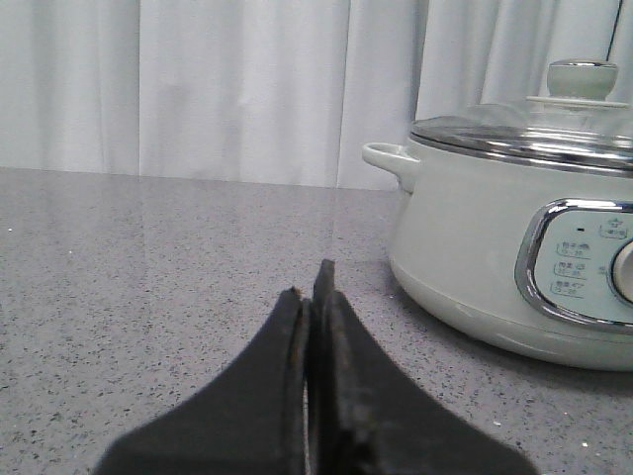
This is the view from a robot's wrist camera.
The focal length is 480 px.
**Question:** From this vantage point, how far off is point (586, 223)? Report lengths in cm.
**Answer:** around 26.9 cm

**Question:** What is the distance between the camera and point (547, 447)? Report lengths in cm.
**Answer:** around 24.4 cm

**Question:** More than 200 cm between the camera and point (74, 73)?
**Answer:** no

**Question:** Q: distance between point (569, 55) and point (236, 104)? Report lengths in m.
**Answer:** around 0.520 m

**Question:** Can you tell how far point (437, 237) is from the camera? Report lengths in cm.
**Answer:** around 33.3 cm

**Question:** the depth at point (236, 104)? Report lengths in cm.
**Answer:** around 76.8 cm

